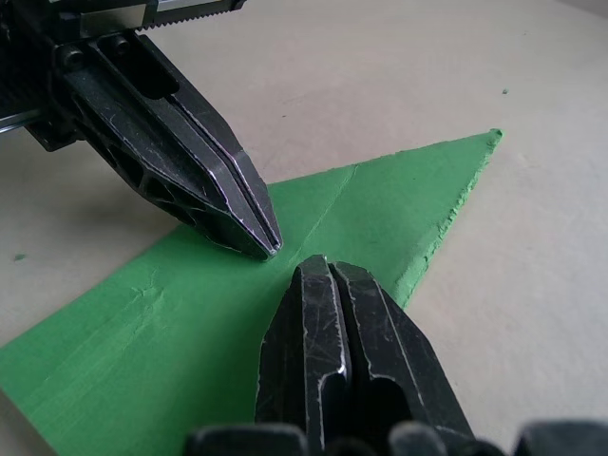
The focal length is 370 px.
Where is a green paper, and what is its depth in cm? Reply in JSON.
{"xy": [148, 360], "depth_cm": 9.3}
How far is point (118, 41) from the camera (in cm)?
10.2
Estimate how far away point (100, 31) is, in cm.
9.7
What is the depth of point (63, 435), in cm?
8.3
